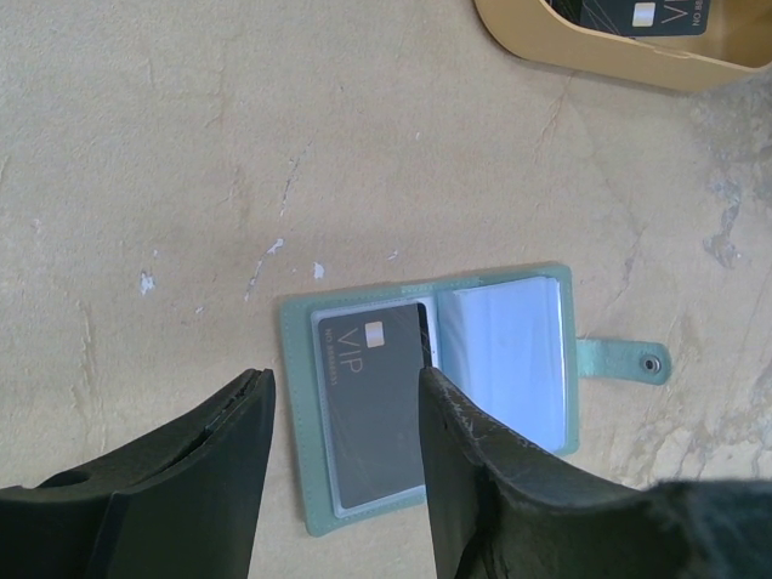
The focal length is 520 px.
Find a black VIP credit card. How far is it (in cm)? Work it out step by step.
Pixel: (373, 342)
Endpoints: (371, 310), (388, 496)
Size in the image = sqrt((388 - 371)**2 + (496 - 310)**2) = 187 px
Real size ~ 8.6 cm
Depth = focal length * real size / size in the image = 520 * 8.6 / 187 = 23.9 cm
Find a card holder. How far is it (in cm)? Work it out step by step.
Pixel: (483, 324)
Endpoints: (292, 418), (669, 367)
Size in the image = sqrt((669 - 292)**2 + (418 - 367)**2) = 380 px
Real size ~ 18.8 cm
Depth = focal length * real size / size in the image = 520 * 18.8 / 380 = 25.7 cm
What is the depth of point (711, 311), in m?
0.33
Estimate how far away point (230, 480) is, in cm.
9.9
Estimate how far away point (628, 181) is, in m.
0.30
